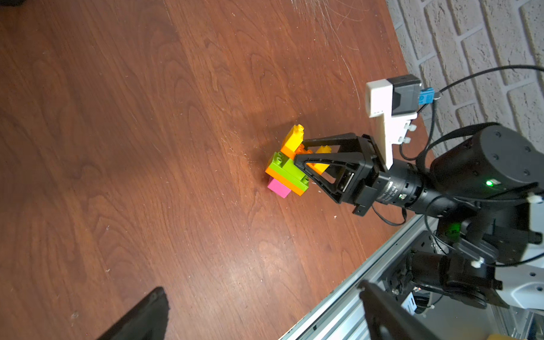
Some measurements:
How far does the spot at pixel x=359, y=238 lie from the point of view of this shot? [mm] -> 401 mm
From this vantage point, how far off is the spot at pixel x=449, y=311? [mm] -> 505 mm
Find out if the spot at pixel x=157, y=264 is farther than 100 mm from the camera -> Yes
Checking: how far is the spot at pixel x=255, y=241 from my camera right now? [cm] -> 30.0 cm
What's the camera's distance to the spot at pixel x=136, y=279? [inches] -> 9.0 in
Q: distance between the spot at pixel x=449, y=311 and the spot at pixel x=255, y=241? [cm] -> 56.6 cm
